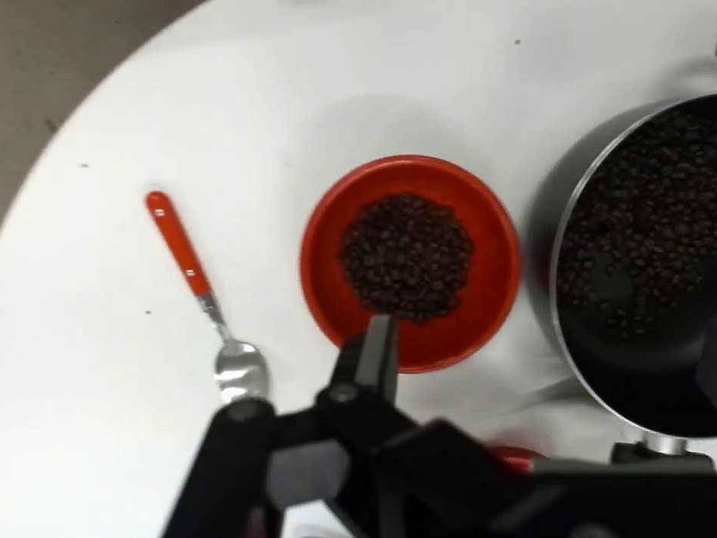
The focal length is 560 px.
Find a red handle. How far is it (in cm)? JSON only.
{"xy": [159, 202], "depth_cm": 41.9}
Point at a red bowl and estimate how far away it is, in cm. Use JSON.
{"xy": [437, 343], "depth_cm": 44.2}
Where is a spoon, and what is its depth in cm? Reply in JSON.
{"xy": [240, 362], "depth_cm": 46.4}
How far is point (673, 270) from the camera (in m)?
0.487
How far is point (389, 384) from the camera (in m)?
0.134
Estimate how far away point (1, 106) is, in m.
1.059
